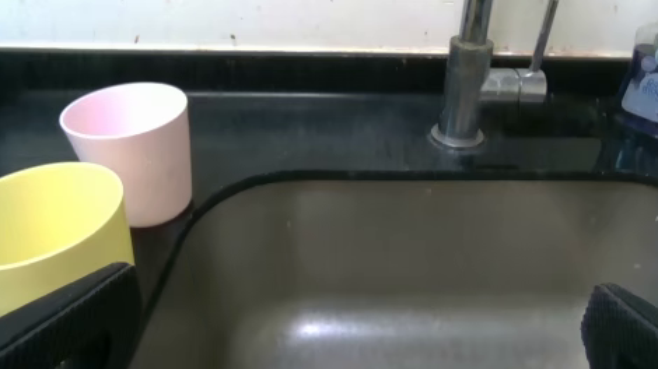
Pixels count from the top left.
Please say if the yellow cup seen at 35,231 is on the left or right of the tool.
left
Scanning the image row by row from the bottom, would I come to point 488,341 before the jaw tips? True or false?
true
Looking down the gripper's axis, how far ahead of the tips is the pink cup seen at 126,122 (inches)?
approx. 8 inches
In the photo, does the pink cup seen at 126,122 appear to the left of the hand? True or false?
true
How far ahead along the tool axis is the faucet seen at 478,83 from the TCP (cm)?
approx. 31 centimeters
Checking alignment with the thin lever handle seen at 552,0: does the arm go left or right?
right
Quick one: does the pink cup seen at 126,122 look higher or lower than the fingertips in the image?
higher
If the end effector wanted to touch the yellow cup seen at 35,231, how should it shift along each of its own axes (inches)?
left by 7 inches; down by 3 inches; forward by 4 inches
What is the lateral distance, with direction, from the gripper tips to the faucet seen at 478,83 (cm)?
right by 10 centimeters
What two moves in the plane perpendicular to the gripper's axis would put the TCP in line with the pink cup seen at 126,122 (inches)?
left by 7 inches; down by 3 inches
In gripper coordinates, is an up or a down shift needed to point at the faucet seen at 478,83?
down
